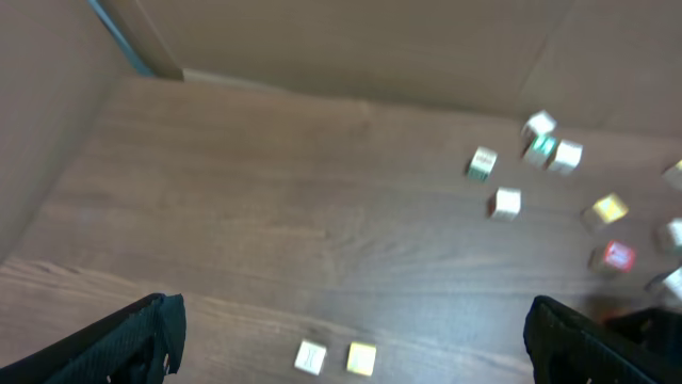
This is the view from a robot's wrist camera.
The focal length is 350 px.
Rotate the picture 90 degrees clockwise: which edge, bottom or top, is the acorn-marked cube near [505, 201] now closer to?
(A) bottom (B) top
A
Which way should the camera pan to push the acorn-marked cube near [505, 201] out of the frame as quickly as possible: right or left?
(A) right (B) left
B
